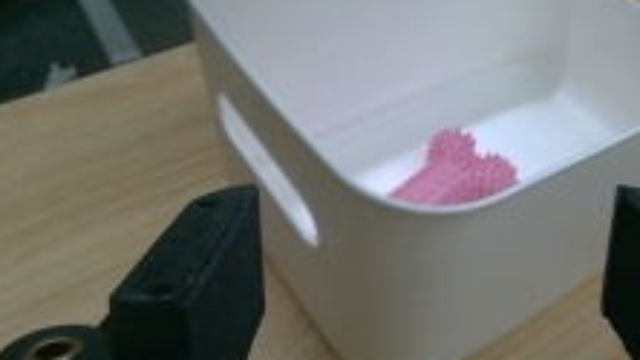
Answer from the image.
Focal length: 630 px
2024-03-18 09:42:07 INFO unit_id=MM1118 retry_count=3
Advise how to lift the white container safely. Hold it by the slot-shaped handle opening in its side and keep it level so that nothing inside tips out.
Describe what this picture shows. A white plastic bin with a pink spiky toy inside sits on a light wooden surface, with dark gripper fingers visible at the lower left and right edges.
I'd like the distance from the camera to the surface at (451, 208). Answer in cm. Tell me briefly. 17.5 cm or so.
How far from the pink spiky toy located at (454, 171) is the surface at (407, 4)? Answer in cm. Tell me briefly. About 10.3 cm apart.
Tell me if the surface at (560, 208) is farther away than the surface at (113, 159). nope
How far away does the surface at (12, 90) sit from the point where this was shot? Answer in cm. Tell me briefly. Roughly 140.1 cm.
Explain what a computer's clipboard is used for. It temporarily holds copied or cut content so that it can be pasted somewhere else.
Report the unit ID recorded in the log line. The unit ID is MM1118.
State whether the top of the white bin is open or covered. The top of the white bin is open, with no lid on it.
